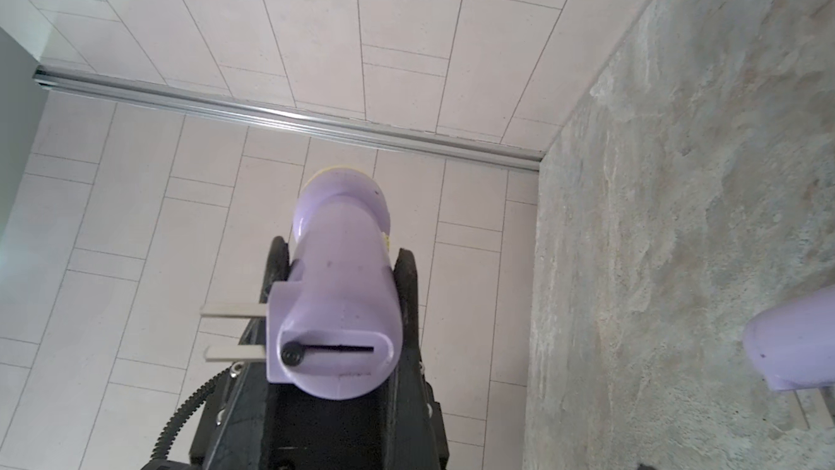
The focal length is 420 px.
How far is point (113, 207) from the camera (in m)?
0.770
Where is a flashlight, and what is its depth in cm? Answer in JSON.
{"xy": [344, 260], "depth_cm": 13.9}
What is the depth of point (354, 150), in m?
0.822
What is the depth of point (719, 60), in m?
0.325
